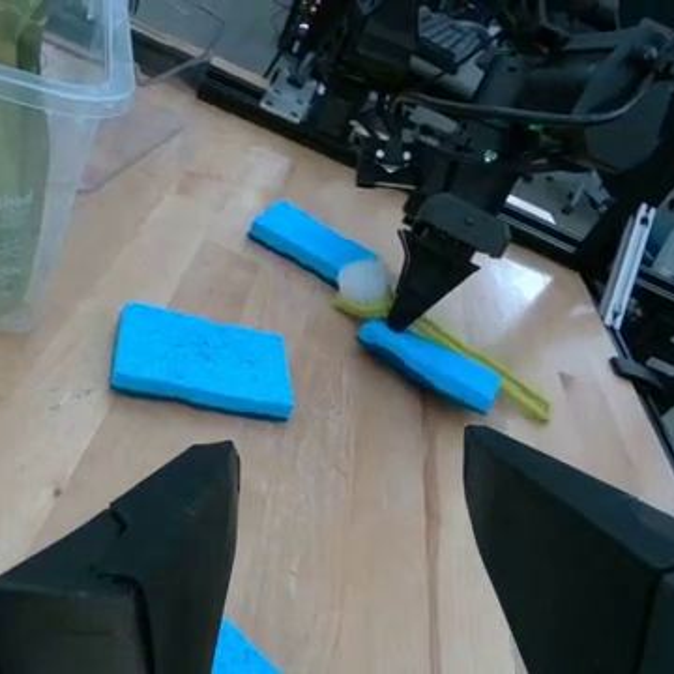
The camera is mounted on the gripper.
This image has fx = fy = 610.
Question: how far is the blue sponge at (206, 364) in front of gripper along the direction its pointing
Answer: 23.2 centimeters

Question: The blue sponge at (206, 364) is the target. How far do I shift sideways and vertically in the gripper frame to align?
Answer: 5.9 centimeters left; 7.7 centimeters down

